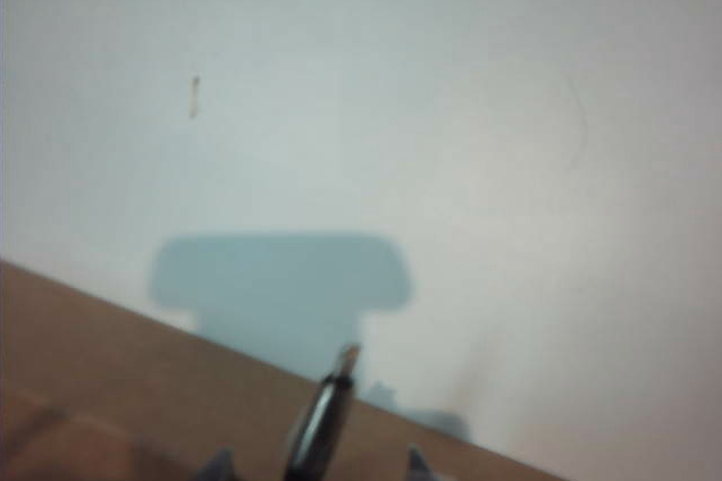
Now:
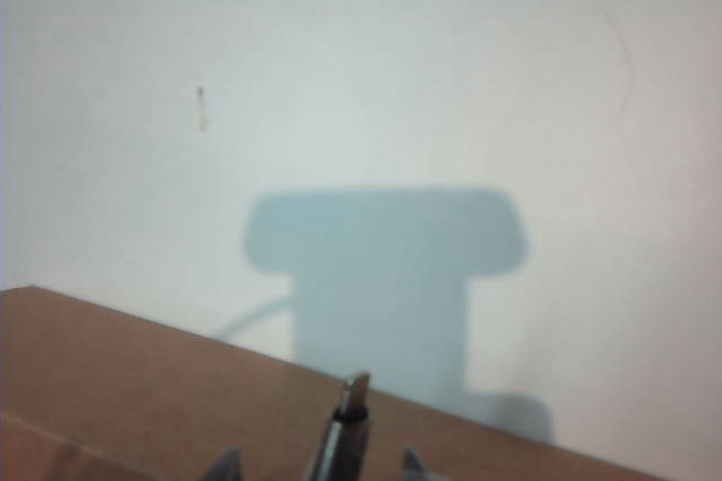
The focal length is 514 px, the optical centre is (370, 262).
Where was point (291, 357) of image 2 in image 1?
[241, 349]
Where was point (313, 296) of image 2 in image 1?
[278, 291]
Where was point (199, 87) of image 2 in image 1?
[195, 77]
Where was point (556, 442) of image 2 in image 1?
[486, 446]
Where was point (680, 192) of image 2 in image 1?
[608, 238]
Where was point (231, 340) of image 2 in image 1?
[187, 328]
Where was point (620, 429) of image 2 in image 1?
[541, 436]
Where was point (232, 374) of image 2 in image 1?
[189, 356]
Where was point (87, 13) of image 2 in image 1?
out of view
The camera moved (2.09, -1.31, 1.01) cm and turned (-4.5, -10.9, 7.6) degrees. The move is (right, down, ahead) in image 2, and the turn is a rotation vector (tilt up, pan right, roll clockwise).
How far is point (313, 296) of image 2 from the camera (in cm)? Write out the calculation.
In image 1: (278, 291)
Lens distortion: small
Corrected for the turn = (278, 291) rotated by (4.5, 10.9, -7.6) degrees = (378, 256)
Parallax in x = 378 - 313 = 65 px
Pixels from centre = 378 - 370 = 8 px
Depth = (focal length * move right - pixels from centre * move ahead) / parallax = (514 * 2.09 - 8 * 1.01) / 65 = (1074.26 - 8.08) / 65 = 1066.18 / 65 = 16.4 cm
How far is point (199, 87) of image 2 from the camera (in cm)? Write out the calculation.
In image 1: (195, 77)
Lens distortion: small
Corrected for the turn = (195, 77) rotated by (4.5, 10.9, -7.6) degrees = (270, 59)
Parallax in x = 270 - 199 = 71 px
Pixels from centre = 270 - 370 = -100 px
Depth = (focal length * move right - pixels from centre * move ahead) / parallax = (514 * 2.09 - (-100) * 1.01) / 71 = (1074.26 - (-101)) / 71 = 1175.26 / 71 = 16.6 cm
